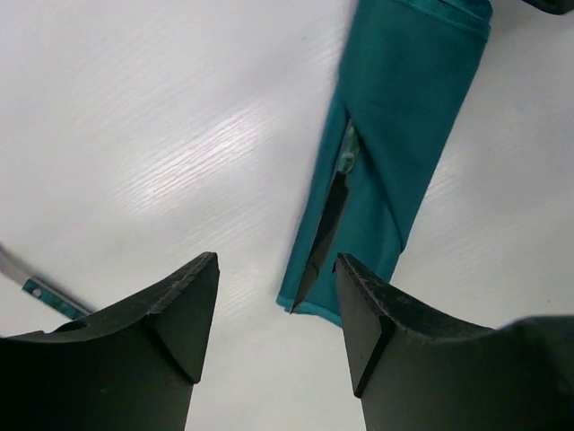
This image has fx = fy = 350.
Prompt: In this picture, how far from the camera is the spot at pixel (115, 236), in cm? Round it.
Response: 28 cm.

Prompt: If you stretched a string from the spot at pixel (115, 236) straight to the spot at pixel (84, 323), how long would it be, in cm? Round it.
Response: 23 cm.

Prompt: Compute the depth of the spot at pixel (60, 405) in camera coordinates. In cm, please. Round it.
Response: 5 cm.

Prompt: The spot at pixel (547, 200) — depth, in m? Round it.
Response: 0.27 m.

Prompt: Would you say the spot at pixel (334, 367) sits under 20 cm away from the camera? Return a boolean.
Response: False

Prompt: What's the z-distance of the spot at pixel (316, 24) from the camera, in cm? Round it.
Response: 23 cm.

